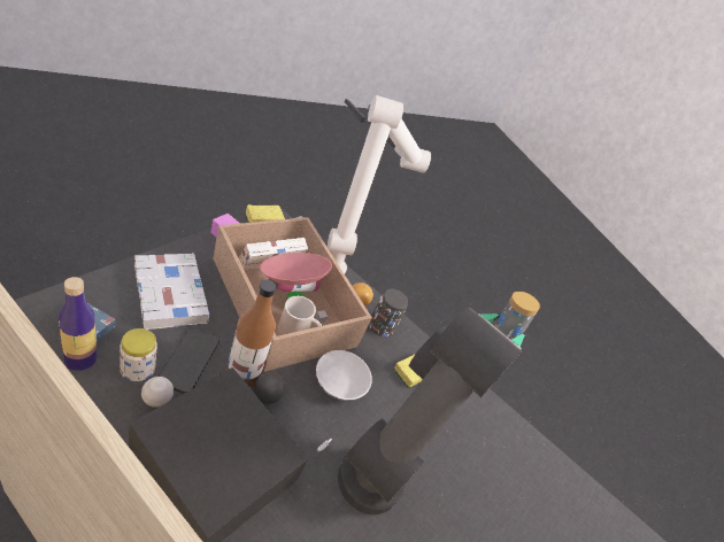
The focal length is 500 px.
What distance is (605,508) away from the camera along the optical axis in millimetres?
1194

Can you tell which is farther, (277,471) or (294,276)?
(294,276)

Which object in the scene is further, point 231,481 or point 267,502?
point 267,502

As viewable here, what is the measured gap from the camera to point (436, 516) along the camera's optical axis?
1.047 meters

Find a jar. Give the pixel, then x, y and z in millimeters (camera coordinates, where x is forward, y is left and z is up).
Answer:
(138, 355), at (987, 441, -167)

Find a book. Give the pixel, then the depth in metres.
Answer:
(170,291), 1.198 metres

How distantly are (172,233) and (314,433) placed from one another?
177.5 centimetres

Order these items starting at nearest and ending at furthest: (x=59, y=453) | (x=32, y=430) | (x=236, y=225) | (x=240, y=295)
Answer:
(x=59, y=453) < (x=32, y=430) < (x=240, y=295) < (x=236, y=225)

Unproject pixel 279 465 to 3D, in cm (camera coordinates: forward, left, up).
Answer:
(91.8, 15.1, -35.7)

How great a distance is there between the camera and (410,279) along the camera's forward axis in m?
2.888

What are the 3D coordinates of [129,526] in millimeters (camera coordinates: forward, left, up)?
(627, 291, -320)

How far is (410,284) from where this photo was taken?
2.859m

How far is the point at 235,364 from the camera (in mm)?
1062

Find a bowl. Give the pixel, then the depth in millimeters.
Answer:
(295,268), 1322 millimeters

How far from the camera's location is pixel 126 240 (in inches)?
95.17

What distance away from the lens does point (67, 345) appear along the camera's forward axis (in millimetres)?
969

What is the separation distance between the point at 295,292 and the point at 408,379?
0.369 m

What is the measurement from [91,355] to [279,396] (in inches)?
15.38

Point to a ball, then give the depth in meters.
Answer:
(156,392), 0.986 meters

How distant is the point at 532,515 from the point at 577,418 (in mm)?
1590

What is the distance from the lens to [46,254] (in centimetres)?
221.4
